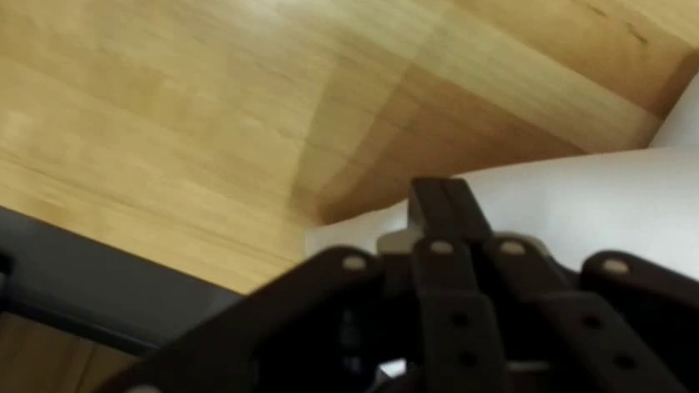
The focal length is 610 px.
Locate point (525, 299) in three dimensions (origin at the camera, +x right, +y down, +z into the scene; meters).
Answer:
(0.030, 0.018, 0.107)

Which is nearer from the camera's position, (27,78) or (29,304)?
(27,78)

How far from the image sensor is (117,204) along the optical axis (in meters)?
0.28

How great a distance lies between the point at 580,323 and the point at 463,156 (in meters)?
0.15

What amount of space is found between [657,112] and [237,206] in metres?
0.17

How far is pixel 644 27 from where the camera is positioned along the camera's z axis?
0.20 meters

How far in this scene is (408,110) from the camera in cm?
22.9

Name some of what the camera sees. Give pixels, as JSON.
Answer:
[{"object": "towel", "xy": [676, 214]}]

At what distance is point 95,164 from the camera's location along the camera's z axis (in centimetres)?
26.5

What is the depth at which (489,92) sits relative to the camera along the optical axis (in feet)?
0.72

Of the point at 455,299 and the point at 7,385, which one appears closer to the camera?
the point at 455,299

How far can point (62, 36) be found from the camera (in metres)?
0.22

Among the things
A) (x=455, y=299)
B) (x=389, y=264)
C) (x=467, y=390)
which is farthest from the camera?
(x=389, y=264)

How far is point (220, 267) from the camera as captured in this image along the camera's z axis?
0.31 meters

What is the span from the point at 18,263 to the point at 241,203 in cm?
180.2

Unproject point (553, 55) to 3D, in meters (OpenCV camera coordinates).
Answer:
(0.069, -0.048, 0.207)

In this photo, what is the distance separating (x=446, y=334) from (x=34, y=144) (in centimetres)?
22.8

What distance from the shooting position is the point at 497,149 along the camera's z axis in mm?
240
